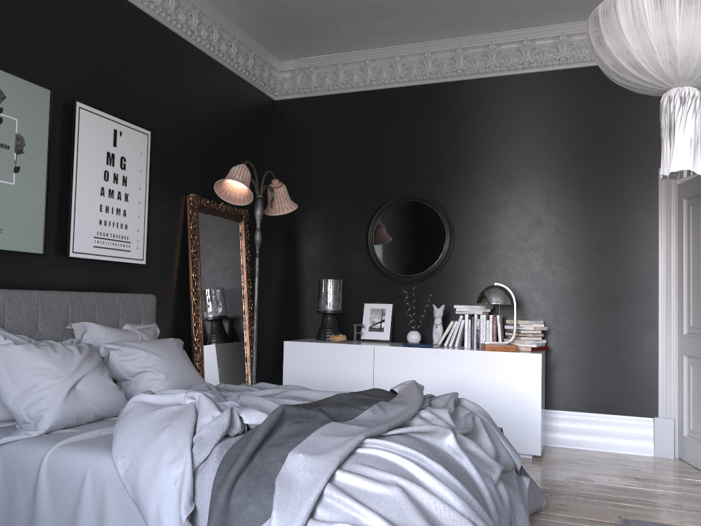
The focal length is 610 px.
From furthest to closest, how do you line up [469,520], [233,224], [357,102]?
1. [357,102]
2. [233,224]
3. [469,520]

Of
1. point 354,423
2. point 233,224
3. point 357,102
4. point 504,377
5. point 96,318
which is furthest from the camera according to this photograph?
point 357,102

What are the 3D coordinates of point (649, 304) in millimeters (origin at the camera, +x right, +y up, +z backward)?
(2646, -259, -5374)

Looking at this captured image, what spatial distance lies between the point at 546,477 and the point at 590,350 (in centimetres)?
148

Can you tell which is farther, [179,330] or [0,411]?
[179,330]

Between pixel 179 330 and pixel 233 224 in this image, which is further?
pixel 233 224

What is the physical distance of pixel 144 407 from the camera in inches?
113

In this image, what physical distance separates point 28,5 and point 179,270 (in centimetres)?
225

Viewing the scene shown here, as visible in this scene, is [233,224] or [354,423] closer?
[354,423]

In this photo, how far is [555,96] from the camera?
5.75 meters

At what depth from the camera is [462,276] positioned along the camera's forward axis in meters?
5.98

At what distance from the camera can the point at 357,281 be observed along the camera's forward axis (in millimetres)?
6362

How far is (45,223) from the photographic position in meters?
3.85

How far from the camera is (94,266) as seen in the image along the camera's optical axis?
4311mm

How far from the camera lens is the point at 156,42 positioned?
493 centimetres

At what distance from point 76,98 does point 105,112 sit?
10.5 inches

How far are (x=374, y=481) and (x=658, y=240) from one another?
4.23 meters

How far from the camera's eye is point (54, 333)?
3767mm

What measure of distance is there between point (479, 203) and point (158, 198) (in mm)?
3006

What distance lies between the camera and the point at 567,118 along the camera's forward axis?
570cm

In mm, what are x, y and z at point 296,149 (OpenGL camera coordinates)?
(-601, 1385, -6703)

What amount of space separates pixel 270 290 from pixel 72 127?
10.0 feet

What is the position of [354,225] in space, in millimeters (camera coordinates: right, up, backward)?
(47, 522, -6409)
